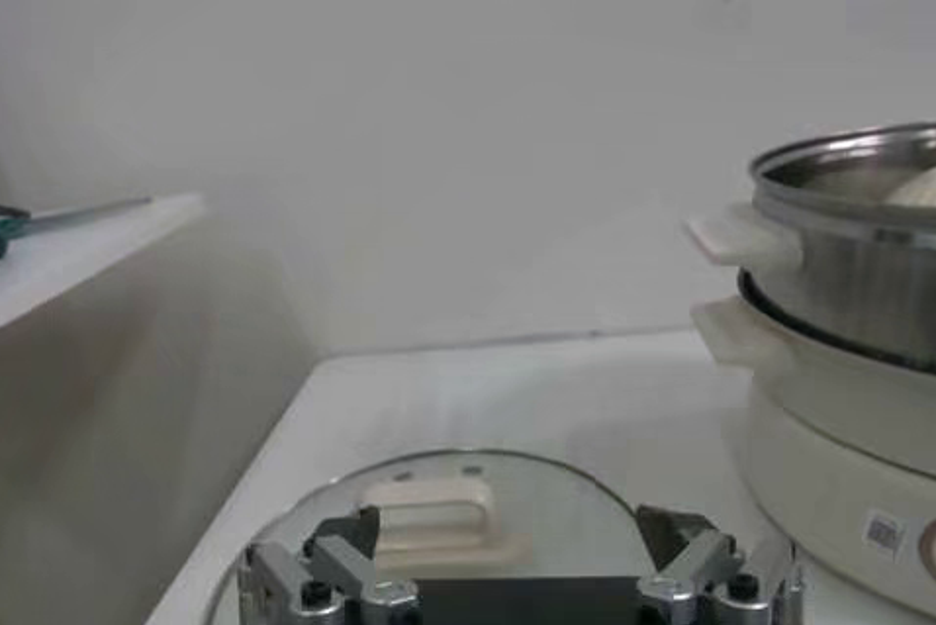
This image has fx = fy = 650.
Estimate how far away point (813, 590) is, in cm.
36.9
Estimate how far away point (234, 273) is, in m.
0.72
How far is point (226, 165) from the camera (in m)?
0.67
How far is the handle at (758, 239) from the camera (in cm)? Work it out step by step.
True size ≈ 5.5 cm
Edge pixels: (694, 239), (799, 239)
Apparent size = 799 - 694 = 105 px
Distance from the camera = focal length · true size / apparent size = 650 · 5.5 / 105 = 34.0 cm
